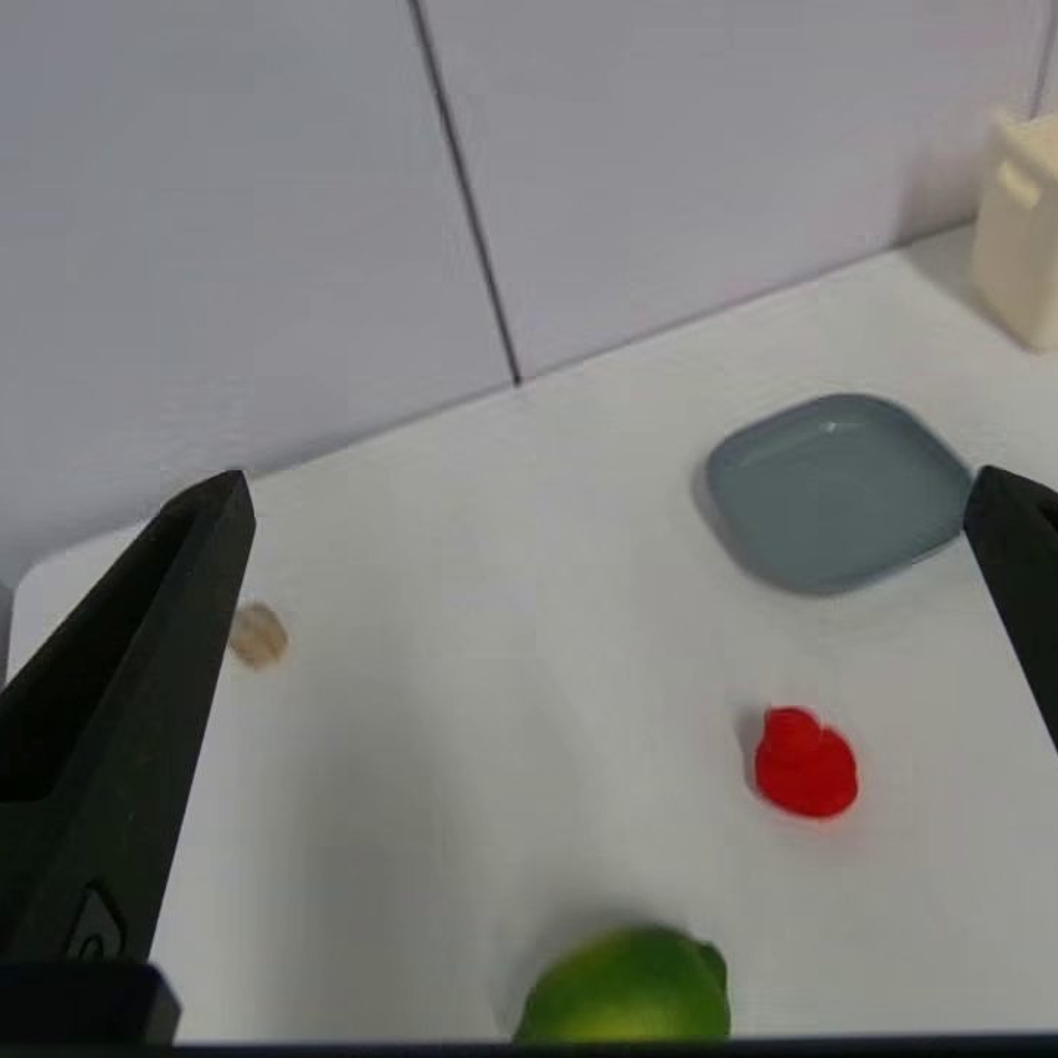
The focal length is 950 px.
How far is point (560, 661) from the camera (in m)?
0.521
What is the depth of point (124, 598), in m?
0.095
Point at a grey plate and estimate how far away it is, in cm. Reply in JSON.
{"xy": [833, 479], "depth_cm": 56.2}
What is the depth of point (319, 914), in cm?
45.3
